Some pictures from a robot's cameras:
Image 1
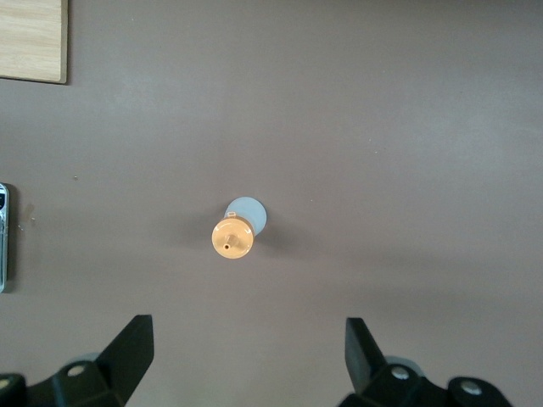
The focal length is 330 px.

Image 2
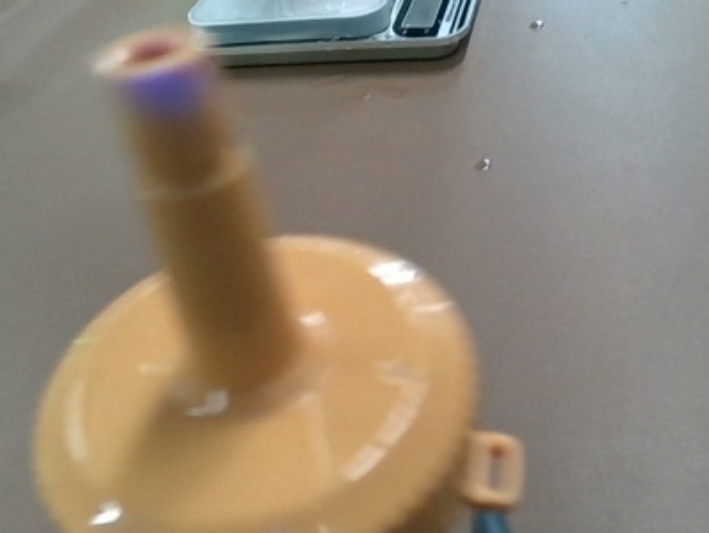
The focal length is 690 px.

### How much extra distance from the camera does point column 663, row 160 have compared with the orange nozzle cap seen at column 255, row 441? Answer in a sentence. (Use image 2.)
Point column 663, row 160 sits deeper in the scene than the orange nozzle cap seen at column 255, row 441, by 25.3 centimetres.

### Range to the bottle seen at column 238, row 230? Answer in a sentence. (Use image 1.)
The bottle seen at column 238, row 230 lies at roughly 41.4 centimetres from the camera.

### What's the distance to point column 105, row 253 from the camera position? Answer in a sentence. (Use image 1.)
The photo places point column 105, row 253 at a depth of 59.2 centimetres.

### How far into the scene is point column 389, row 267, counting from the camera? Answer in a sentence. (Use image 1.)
Point column 389, row 267 is at a depth of 57.8 centimetres.

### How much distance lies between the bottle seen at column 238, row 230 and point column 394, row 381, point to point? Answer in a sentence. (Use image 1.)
Taking depth into account, the bottle seen at column 238, row 230 and point column 394, row 381 are 32.5 centimetres apart.

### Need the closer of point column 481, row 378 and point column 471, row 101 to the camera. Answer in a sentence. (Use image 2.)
Between point column 481, row 378 and point column 471, row 101, the lens is nearest to point column 481, row 378.

